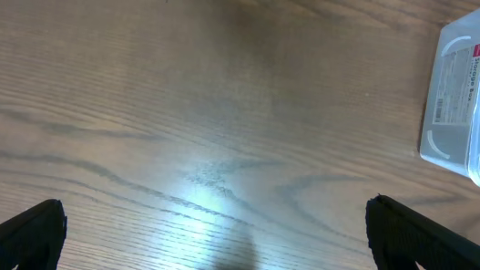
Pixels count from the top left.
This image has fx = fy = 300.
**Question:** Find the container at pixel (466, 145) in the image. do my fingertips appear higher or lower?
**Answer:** Lower.

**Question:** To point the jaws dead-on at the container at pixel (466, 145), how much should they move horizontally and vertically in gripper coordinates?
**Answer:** 21.0 cm right / 6.9 cm down.

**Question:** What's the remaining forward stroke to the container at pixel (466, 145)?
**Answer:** 14.2 cm.

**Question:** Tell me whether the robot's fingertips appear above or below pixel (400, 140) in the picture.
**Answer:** Below.

